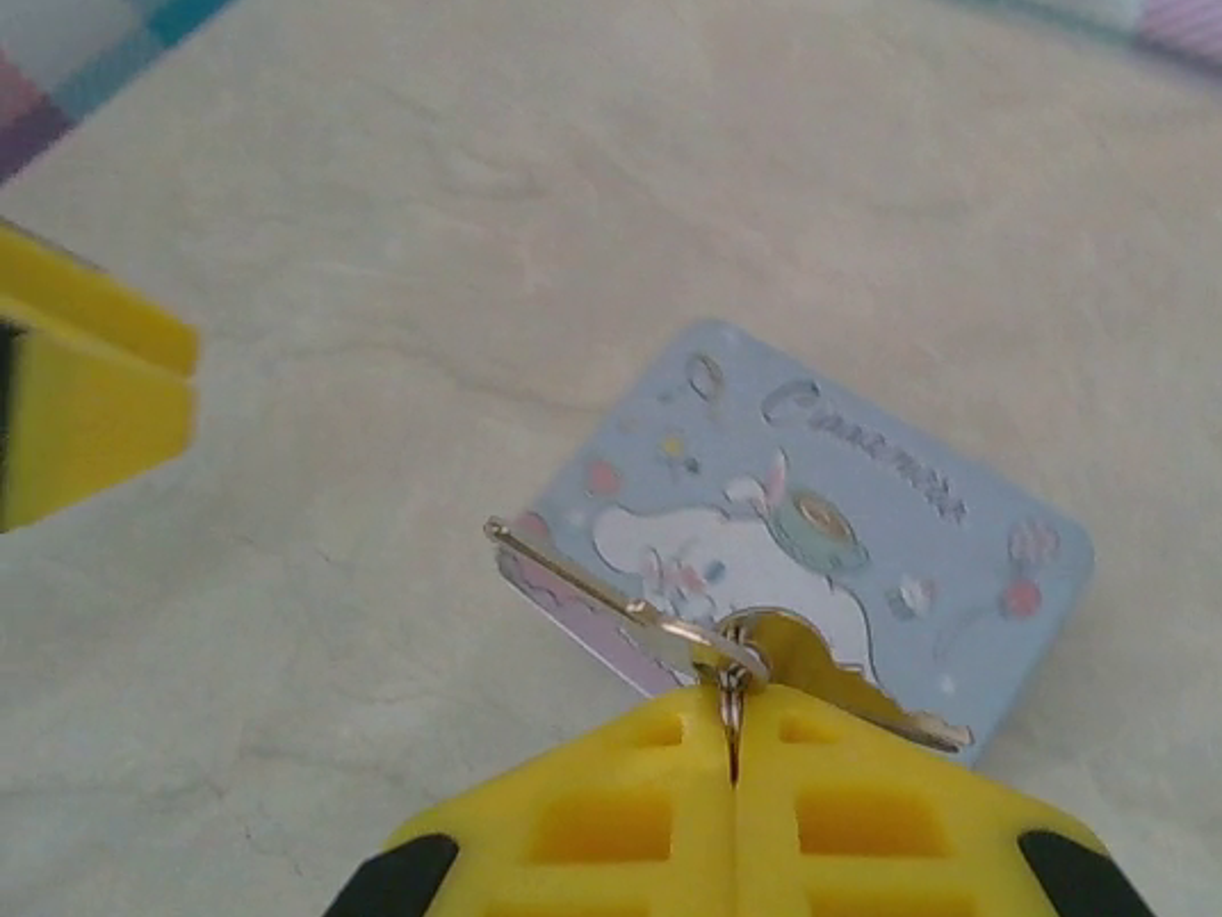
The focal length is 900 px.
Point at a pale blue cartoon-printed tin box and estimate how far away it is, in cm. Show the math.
Pixel: (742, 482)
Edges: (607, 419), (1038, 658)
Size in the image = √((1038 − 607)² + (658 − 419)²) = 493 px
Actual size ≈ 17.2 cm
Depth = focal length × actual size / size in the image = 900 × 17.2 / 493 = 31.4 cm
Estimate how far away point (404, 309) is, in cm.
48.0
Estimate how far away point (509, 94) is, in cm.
54.7
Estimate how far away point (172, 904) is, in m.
0.354
